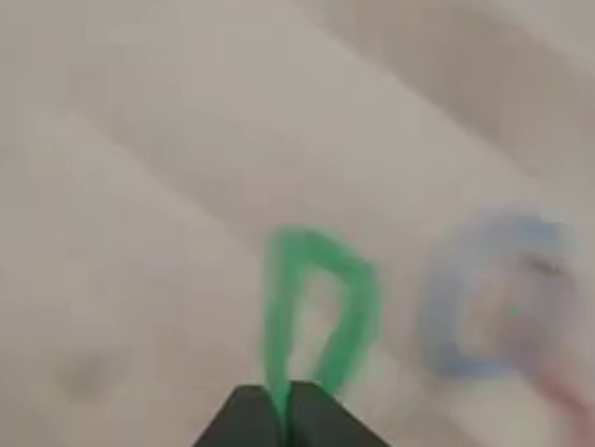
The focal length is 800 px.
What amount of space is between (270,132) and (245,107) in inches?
0.59

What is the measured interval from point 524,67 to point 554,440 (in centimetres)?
15.0

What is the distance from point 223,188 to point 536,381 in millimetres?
147

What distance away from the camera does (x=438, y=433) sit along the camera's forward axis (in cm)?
32.4

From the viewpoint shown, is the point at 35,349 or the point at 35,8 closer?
the point at 35,349

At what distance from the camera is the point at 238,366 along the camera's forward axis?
12.85 inches

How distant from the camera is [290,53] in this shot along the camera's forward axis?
348 millimetres

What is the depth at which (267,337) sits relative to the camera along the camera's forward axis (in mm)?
329

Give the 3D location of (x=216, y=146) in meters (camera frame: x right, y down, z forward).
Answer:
(-0.035, -0.032, 0.341)

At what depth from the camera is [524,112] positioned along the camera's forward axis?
1.135ft

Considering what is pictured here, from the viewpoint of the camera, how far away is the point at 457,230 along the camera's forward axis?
1.108 feet

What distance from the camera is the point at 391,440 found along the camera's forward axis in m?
0.324

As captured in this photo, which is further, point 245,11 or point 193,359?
point 245,11

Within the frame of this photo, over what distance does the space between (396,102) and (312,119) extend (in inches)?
1.37

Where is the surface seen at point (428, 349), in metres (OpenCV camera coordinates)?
(0.051, 0.051, 0.330)

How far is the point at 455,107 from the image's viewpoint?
34.6 centimetres
